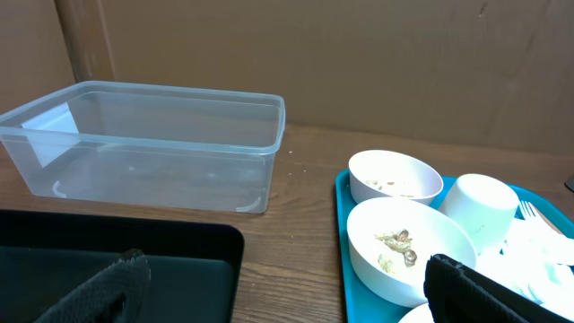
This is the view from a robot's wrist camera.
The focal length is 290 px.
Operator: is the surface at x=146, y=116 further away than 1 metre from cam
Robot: no
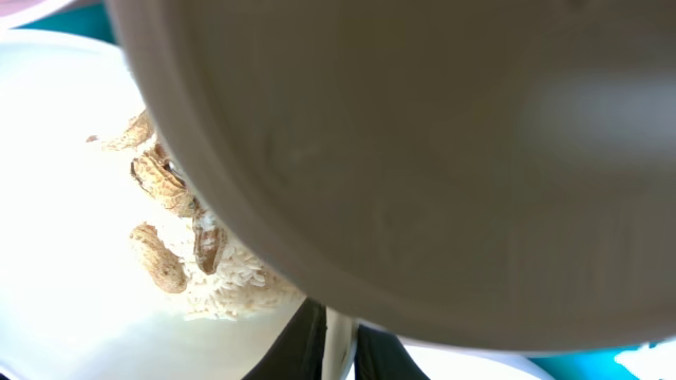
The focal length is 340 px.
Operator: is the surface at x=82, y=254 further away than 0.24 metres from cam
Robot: no
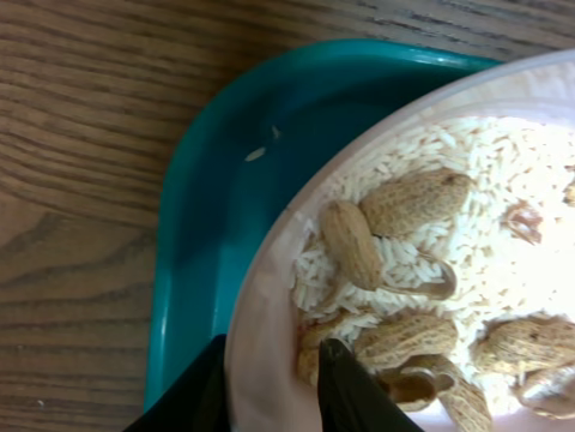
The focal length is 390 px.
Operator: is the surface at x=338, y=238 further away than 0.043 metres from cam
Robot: yes
